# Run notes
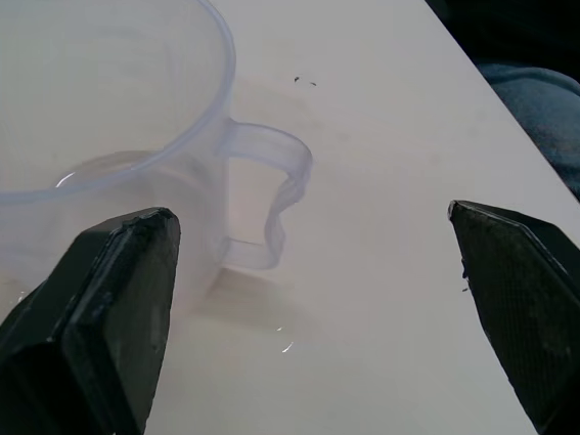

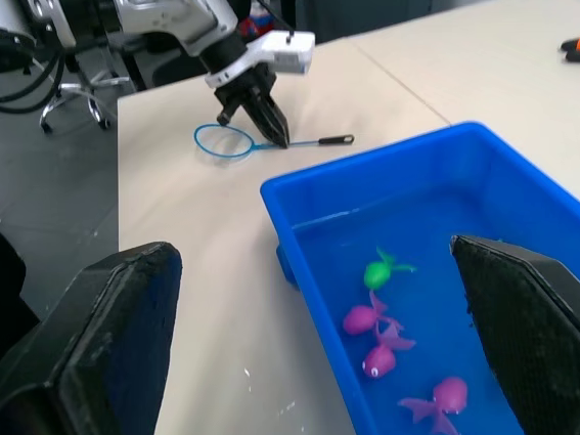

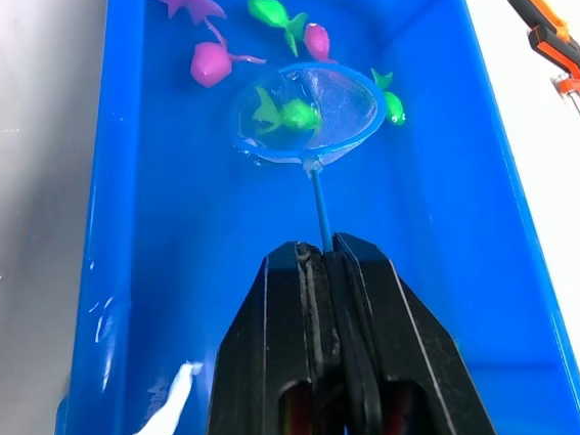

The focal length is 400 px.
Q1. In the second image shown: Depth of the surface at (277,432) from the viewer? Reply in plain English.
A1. From the lens, the surface at (277,432) is about 25.0 centimetres away.

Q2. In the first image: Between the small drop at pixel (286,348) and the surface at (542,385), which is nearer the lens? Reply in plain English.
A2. Measured from the camera, the closer of the surface at (542,385) and the small drop at pixel (286,348) is the surface at (542,385).

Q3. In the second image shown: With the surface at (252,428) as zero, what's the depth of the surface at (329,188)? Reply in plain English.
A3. The surface at (329,188) is more remote from the camera than the surface at (252,428) by 5.3 centimetres.

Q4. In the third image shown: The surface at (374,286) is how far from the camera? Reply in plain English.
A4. The surface at (374,286) has a depth from the camera of 6.8 centimetres.

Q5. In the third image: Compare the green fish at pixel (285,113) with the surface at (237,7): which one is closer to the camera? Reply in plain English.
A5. Of the green fish at pixel (285,113) and the surface at (237,7), nearest the camera position is the green fish at pixel (285,113).

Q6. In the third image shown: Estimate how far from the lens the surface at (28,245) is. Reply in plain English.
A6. The surface at (28,245) lies at roughly 14.6 centimetres from the camera.

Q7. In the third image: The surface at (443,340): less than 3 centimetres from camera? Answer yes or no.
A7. no

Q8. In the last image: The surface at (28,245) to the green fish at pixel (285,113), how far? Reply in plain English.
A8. The Euclidean distance from the surface at (28,245) to the green fish at pixel (285,113) measures 11.9 centimetres.

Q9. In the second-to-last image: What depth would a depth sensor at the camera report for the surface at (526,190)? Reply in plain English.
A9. The surface at (526,190) sits 28.6 centimetres from the camera.

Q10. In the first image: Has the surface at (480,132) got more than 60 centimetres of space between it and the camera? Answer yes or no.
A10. no

